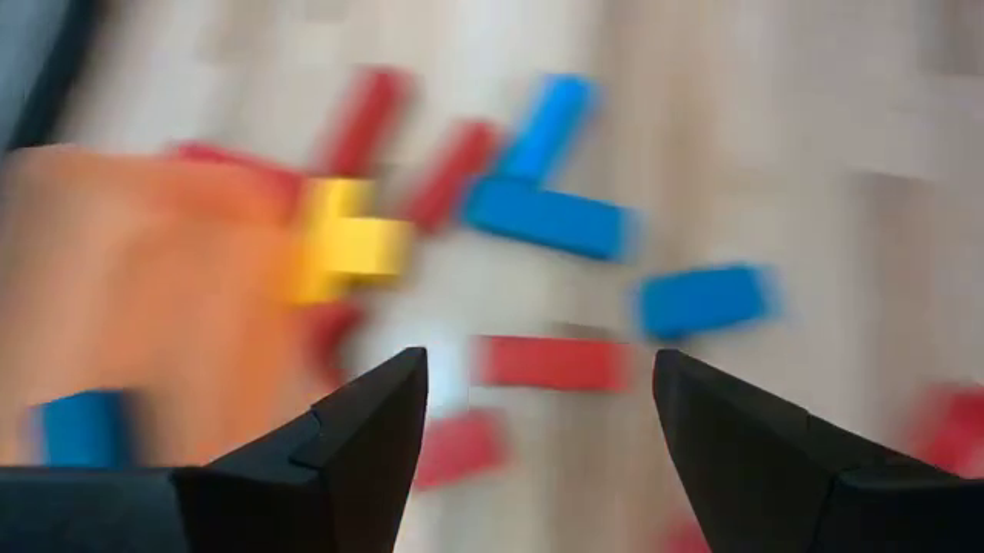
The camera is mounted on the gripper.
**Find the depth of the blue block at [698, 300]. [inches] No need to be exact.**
10 inches

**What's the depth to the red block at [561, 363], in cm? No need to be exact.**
26 centimetres

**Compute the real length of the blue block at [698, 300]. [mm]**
65 millimetres

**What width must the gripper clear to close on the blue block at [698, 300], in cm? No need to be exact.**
3 centimetres

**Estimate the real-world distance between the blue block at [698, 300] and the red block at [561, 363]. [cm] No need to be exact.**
7 centimetres

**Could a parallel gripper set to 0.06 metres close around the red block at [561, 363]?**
Yes

